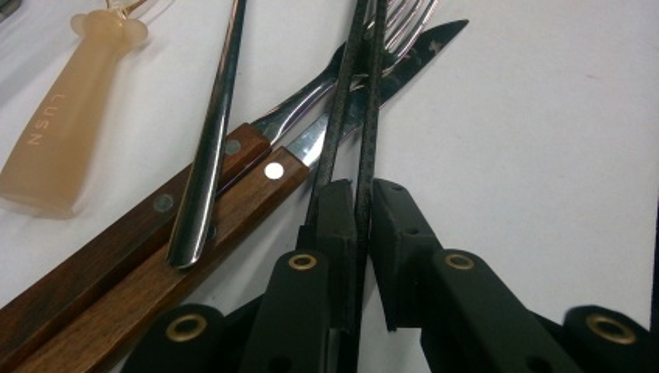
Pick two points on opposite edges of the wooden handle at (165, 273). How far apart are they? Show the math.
Real size ≈ 1.4 cm
Endpoints: (151, 256), (184, 295)
Size in pixels = √((184 − 151)² + (295 − 256)²) = 51 px
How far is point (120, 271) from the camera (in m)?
0.092
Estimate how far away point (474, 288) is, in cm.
6.0
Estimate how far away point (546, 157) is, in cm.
12.9
